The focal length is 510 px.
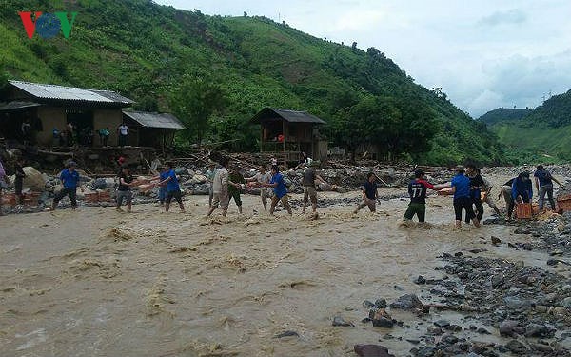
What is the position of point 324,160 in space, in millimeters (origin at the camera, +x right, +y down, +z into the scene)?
(3449, -1618, 45594)

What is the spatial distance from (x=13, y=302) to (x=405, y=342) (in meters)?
5.68

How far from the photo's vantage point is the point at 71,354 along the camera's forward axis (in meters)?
5.64

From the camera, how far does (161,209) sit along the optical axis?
19.1 m

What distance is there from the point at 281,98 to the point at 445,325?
70659 millimetres

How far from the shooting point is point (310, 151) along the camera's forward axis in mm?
46719

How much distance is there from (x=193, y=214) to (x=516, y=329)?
42.9 feet

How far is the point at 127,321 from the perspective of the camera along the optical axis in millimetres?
6758

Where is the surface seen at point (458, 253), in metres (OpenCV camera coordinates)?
(3.64, 1.59, 10.74)

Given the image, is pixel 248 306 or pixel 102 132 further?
pixel 102 132

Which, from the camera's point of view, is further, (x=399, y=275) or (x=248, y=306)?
(x=399, y=275)

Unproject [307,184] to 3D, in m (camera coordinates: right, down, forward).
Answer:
(0.74, 0.19, 16.94)

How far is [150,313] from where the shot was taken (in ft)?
23.1

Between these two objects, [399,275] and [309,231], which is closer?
[399,275]

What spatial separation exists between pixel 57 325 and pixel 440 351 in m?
4.76

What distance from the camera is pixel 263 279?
9.02 m

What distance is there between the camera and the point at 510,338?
5902 millimetres

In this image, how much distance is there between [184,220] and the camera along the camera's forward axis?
16.3 meters

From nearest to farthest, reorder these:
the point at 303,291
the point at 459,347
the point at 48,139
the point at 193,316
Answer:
the point at 459,347 < the point at 193,316 < the point at 303,291 < the point at 48,139

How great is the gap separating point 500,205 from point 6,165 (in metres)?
22.9

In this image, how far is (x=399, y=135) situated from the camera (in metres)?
52.4

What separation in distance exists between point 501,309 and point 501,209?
41.6 feet

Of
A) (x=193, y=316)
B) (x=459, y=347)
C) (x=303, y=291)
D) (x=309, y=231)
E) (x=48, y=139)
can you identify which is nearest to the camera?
(x=459, y=347)
